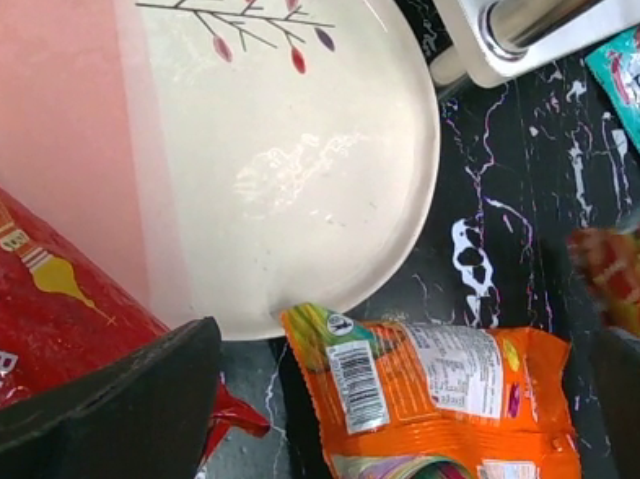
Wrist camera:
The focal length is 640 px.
In terms of distance from the camera, is the orange bag located at (445, 419) closer or farther than the red bag located at (4, 313)?
farther
which way does the red bag located at (4, 313) need to move to get to the orange bag located at (445, 419)? left or right?
right
Judging by the image, which way, down or up, should the red bag located at (4, 313) go to reach the orange bag located at (445, 419)?
down
